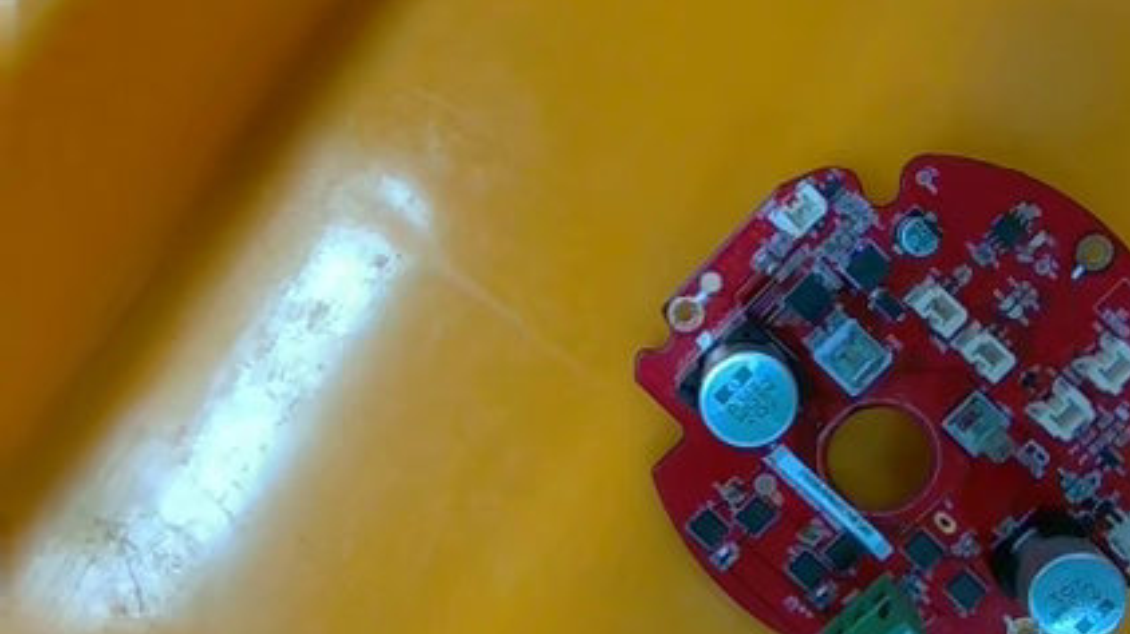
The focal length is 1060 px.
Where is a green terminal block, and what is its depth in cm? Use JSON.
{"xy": [882, 627], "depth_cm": 17.7}
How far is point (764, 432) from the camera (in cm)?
16.8
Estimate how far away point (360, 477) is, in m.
0.189
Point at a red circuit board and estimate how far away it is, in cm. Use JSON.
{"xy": [1016, 266], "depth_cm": 17.6}
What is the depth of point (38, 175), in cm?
14.5
